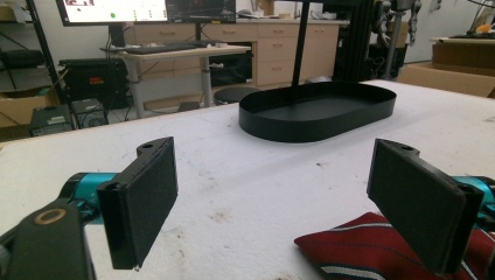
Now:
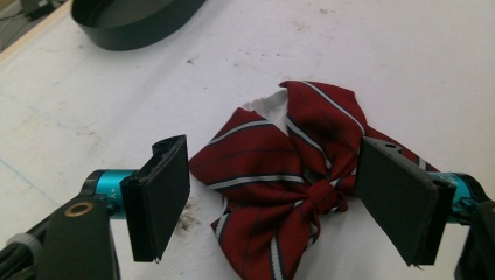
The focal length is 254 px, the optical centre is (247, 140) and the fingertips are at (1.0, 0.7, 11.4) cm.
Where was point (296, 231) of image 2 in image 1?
out of view
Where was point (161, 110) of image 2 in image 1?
[281, 187]
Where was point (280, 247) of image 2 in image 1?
out of view
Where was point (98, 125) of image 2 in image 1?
[220, 175]
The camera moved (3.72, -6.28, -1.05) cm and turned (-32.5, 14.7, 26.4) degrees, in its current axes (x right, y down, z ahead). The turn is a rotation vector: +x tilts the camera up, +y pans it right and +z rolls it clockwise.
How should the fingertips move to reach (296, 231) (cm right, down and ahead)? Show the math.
Match in image 1: out of view, so can't triangulate
Depth: about 13.9 cm
Right of the camera = (x - centre x) * depth / focal length = (296 - 247) * 13.9 / 254 = 2.7 cm
Down from the camera = (y - centre y) * depth / focal length = (231 - 140) * 13.9 / 254 = 5.0 cm
Offset = (right, down, depth) - fingertips = (2.7, 5.0, 13.9) - (1.0, 0.7, 11.4) = (1.7, 4.3, 2.5) cm
Between the fingers? no
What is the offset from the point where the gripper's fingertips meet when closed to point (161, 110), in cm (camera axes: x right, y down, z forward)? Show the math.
Match in image 1: (281, 187)
Lens distortion: small
Without the rotation = (281, 187) rotated by (32.5, -14.7, -26.4) degrees = (199, 36)
Parallax in y = 36 - 110 = -74 px
Pixels from centre = 36 - 140 = -104 px
Depth = (focal length * move down - pixels from centre * move ahead) / parallax = (254 * (-6.28) - (-104) * (-1.05)) / (-74) = (-1595.12 - 109.2) / (-74) = -1704.32 / (-74) = 23.0 cm
Right of the camera = (x - centre x) * depth / focal length = (161 - 247) * 23.0 / 254 = -7.8 cm
Down from the camera = (y - centre y) * depth / focal length = (110 - 140) * 23.0 / 254 = -2.7 cm
Offset = (right, down, depth) - fingertips = (-7.8, -2.7, 23.0) - (1.0, 0.7, 11.4) = (-8.8, -3.4, 11.6) cm
Between the fingers? no
